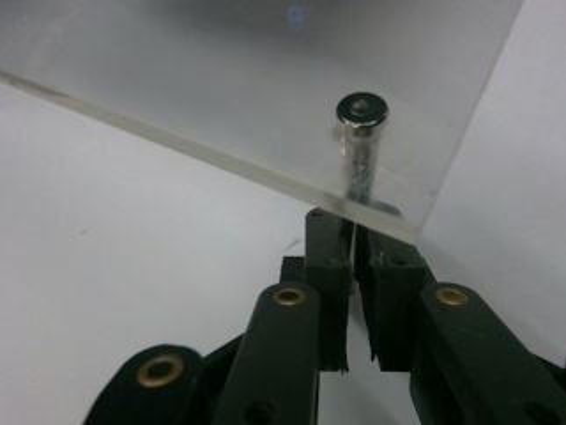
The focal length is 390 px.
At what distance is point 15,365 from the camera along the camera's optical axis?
0.447 ft

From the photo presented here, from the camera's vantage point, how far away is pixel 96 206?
0.16m

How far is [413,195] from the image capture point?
10.3 cm

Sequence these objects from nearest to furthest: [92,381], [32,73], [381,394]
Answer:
[381,394] → [92,381] → [32,73]

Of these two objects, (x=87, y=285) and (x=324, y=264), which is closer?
(x=324, y=264)

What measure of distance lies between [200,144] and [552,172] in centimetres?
12.2

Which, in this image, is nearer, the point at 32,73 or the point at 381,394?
the point at 381,394

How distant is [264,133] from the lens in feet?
0.45

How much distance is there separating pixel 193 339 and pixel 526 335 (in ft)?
0.32

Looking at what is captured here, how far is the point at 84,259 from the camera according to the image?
148 mm

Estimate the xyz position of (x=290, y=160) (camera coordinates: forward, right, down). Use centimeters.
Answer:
(12.6, 0.3, -1.7)

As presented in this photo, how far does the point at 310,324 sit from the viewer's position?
61 millimetres

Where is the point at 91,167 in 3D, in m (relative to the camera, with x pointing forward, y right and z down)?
(0.167, -0.079, -0.019)

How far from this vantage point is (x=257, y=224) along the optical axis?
13.5cm

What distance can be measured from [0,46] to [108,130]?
9.9 cm

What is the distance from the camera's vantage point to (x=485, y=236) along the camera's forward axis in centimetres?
11.2

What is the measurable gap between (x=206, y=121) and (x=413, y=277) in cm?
11.0
